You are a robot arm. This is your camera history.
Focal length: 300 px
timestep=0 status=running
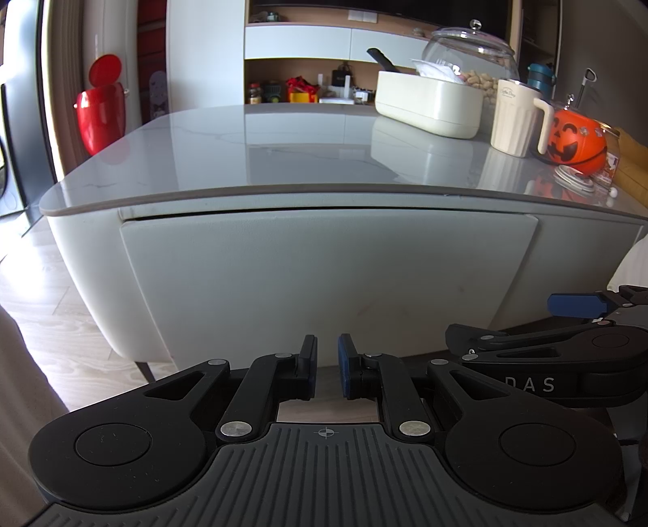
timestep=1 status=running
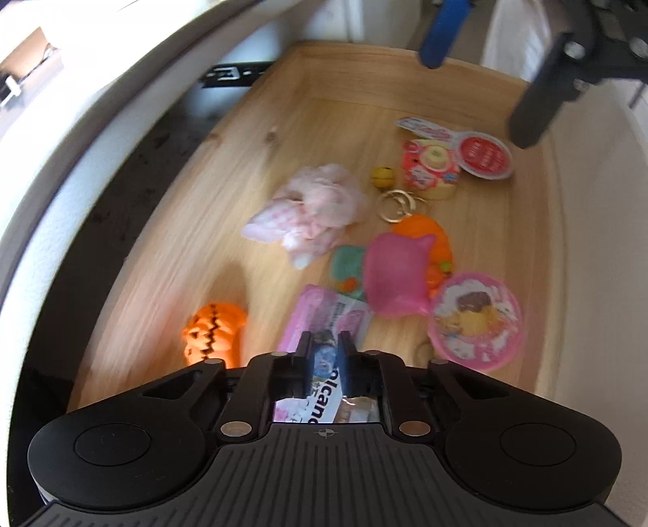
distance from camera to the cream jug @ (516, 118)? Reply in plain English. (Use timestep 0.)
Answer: It's about 41.3 cm away.
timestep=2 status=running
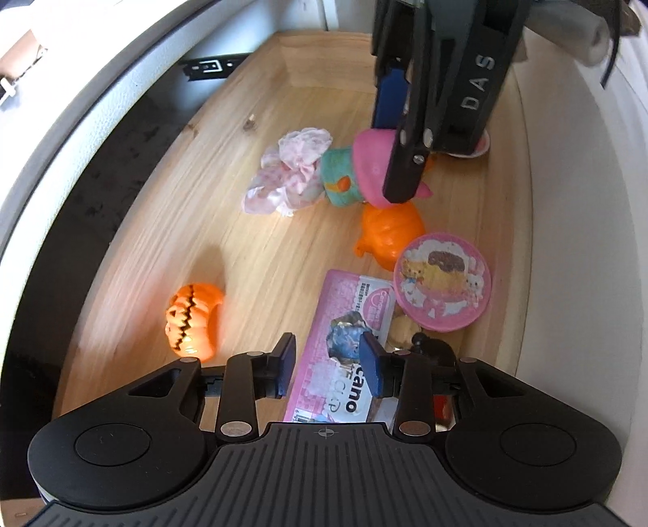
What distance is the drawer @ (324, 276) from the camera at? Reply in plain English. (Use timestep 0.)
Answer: I'd estimate 30.4 cm.
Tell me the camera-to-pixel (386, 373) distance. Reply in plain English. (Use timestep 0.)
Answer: Roughly 9.0 cm.
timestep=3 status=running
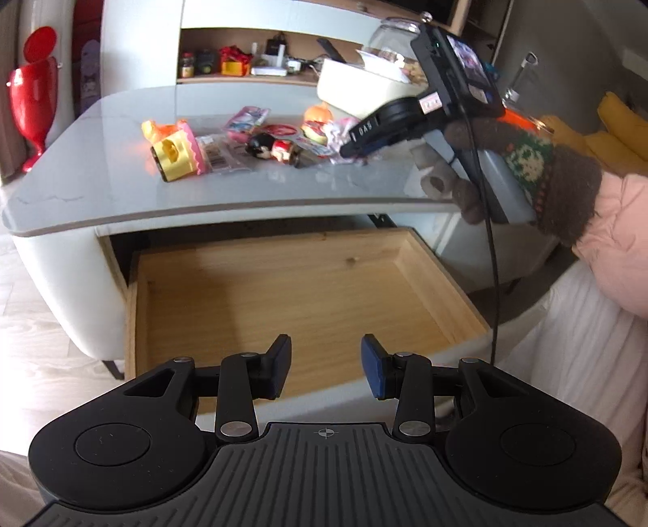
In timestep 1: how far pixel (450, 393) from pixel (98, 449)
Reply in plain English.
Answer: They're about 8.8 cm apart.
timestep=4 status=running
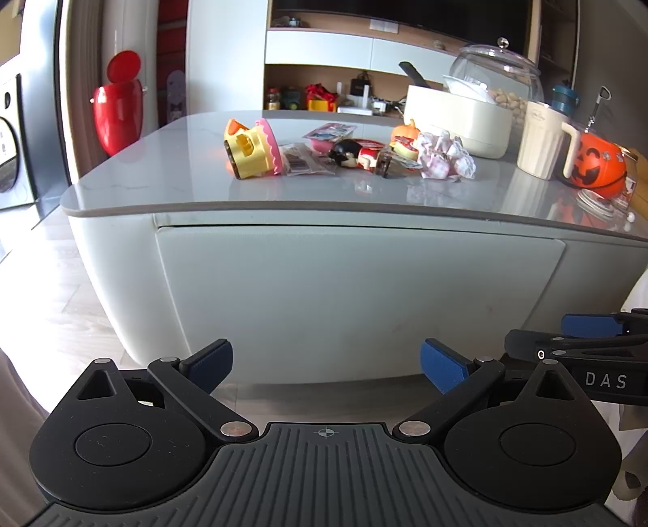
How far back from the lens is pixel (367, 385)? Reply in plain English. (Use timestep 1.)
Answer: It's about 9.9 cm away.
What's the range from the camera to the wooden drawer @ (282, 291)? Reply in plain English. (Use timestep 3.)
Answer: Maybe 42.1 cm.
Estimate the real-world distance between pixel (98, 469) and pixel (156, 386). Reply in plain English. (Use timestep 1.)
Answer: Around 3.7 cm, point to point.
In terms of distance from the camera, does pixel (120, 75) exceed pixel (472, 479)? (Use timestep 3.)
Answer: Yes
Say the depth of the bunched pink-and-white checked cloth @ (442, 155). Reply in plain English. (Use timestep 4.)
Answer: It's roughly 31.4 cm from the lens.
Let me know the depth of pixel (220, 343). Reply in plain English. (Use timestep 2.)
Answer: It's roughly 20.0 cm from the lens.
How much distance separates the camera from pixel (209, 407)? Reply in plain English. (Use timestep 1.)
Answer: Roughly 7.8 cm.
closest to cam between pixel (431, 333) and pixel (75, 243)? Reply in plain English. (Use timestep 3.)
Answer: Should be pixel (75, 243).
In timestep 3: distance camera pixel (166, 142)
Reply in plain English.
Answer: 24.3 cm from the camera.
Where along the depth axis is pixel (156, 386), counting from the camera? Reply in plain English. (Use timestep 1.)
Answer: Its depth is about 7.6 cm.
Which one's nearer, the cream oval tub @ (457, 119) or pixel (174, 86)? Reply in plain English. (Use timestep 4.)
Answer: That's the cream oval tub @ (457, 119).
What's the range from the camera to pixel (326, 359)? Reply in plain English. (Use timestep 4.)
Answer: I'd say 35.3 cm.
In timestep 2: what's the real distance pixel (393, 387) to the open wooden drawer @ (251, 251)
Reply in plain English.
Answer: Close to 15.2 cm.
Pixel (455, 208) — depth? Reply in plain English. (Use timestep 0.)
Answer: 28.8 cm, roughly.
